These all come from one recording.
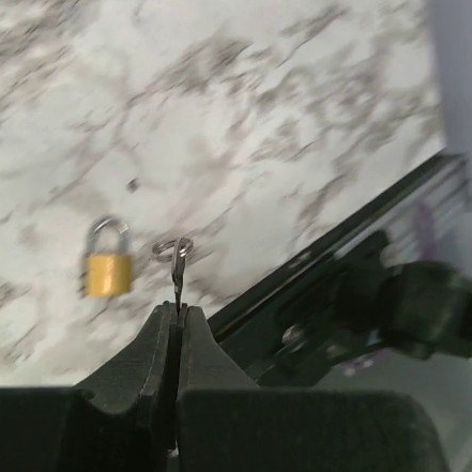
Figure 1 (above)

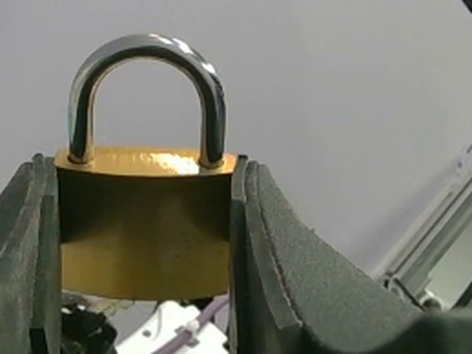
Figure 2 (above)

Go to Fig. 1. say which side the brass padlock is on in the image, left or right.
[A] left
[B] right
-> A
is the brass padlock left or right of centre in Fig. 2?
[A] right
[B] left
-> B
